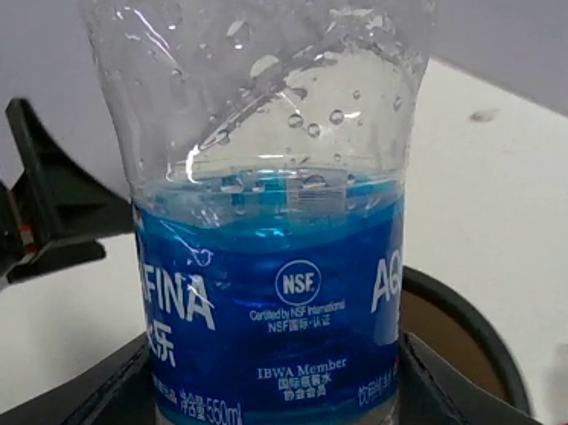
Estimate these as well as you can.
[request] How far apart are the jaw tips and the bottle seen at (270, 319)?
[reply] 1.7 inches.
